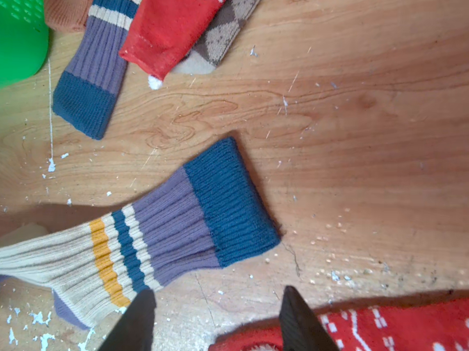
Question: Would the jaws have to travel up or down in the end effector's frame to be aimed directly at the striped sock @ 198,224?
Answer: Down.

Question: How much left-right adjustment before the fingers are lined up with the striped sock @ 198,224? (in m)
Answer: Left 0.016 m.

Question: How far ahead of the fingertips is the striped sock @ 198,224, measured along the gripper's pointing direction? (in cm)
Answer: 8.9 cm.

